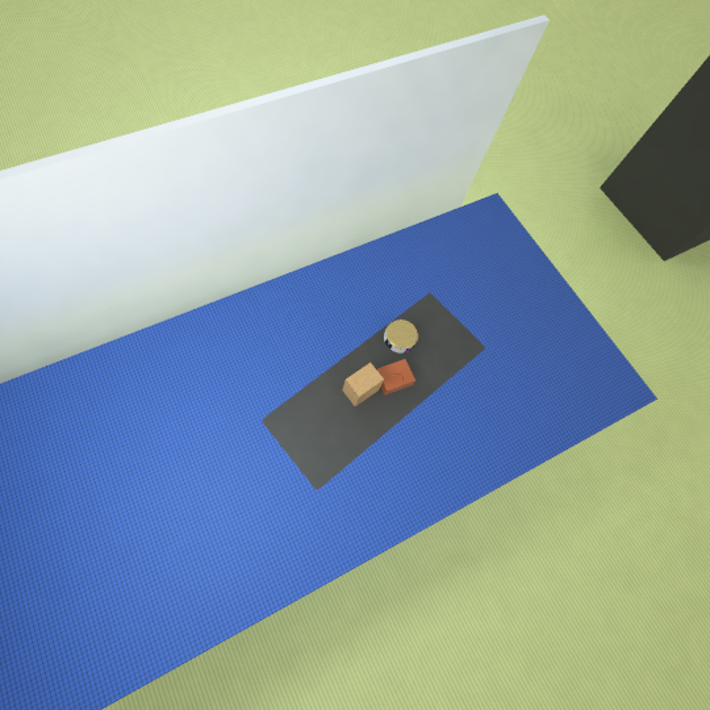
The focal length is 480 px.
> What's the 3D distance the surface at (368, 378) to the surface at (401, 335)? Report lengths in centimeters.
Roughly 17.1 cm.
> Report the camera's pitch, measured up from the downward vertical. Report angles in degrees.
Roughly 24 deg.
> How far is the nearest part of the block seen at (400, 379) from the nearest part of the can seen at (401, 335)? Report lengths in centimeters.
Roughly 2.8 cm.
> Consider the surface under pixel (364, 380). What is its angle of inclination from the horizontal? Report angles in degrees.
Roughly 1 deg.
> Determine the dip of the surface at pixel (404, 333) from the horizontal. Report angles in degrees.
Roughly 0 deg.
